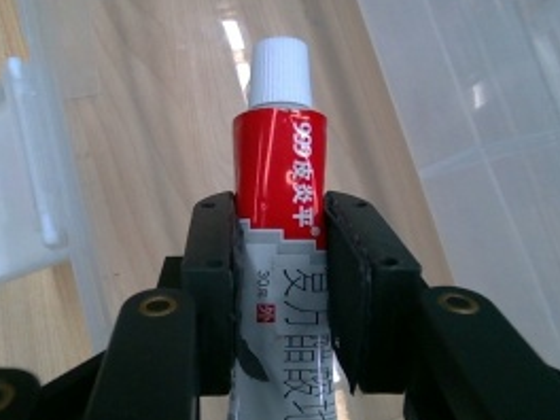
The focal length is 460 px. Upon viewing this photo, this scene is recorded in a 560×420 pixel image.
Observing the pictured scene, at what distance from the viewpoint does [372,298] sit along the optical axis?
74 millimetres

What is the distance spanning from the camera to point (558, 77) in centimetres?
34.2

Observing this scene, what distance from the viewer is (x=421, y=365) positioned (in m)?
0.07

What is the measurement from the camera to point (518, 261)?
0.30 m

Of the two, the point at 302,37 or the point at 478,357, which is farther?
the point at 302,37

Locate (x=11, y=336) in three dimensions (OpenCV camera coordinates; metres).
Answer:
(-0.127, 0.060, 0.208)

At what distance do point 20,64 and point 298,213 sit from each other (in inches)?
4.34

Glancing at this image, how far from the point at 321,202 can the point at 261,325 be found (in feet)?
0.09

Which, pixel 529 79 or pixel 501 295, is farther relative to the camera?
pixel 529 79

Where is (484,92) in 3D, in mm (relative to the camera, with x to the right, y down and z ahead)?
(137, -80, 321)

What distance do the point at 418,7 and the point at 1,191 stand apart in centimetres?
28.6

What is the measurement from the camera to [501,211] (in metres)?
0.30

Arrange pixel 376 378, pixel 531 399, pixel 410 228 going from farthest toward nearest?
1. pixel 410 228
2. pixel 376 378
3. pixel 531 399

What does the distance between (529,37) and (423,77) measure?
0.326 feet

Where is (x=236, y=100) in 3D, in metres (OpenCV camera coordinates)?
(-0.026, -0.064, 0.266)

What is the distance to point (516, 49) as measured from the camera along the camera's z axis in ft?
1.10

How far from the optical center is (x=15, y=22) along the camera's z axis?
236mm

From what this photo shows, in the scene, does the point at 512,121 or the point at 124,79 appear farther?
the point at 512,121

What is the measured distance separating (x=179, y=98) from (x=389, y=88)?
0.13 m

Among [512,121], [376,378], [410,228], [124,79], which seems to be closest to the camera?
[376,378]

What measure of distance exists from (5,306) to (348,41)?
0.816 feet

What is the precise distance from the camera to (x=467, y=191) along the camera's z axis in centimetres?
30.1

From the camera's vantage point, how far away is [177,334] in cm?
6.3
